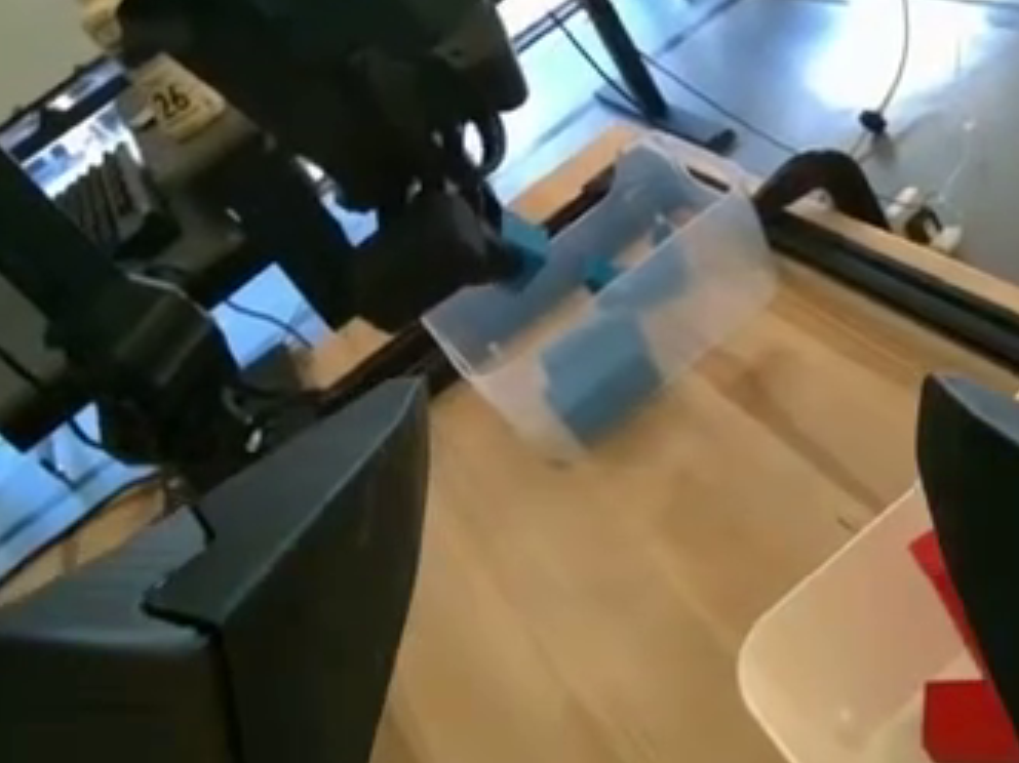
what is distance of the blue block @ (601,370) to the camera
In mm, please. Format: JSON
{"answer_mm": 580}
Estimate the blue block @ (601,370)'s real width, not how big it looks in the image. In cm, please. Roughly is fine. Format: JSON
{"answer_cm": 7}
